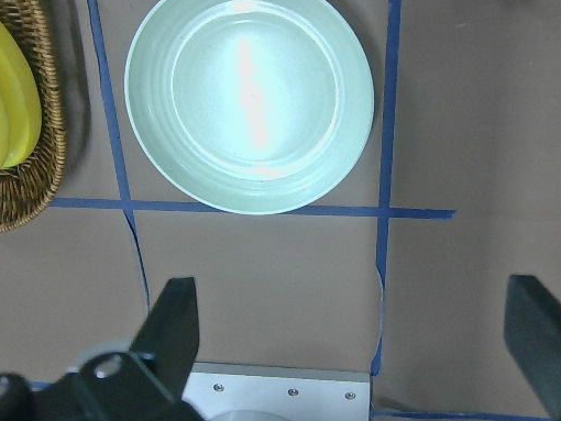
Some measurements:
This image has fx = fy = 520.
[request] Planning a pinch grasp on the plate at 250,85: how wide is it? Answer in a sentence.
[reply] My estimate is 19.4 cm.
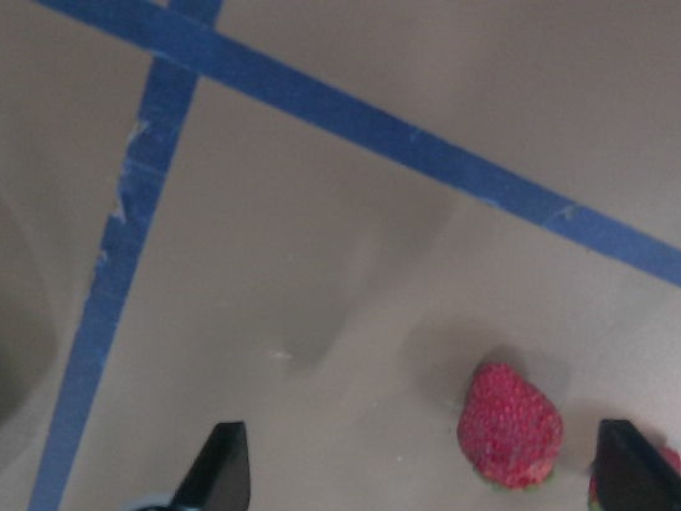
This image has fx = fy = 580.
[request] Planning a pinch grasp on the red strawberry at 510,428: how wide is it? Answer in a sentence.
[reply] My estimate is 3.0 cm.
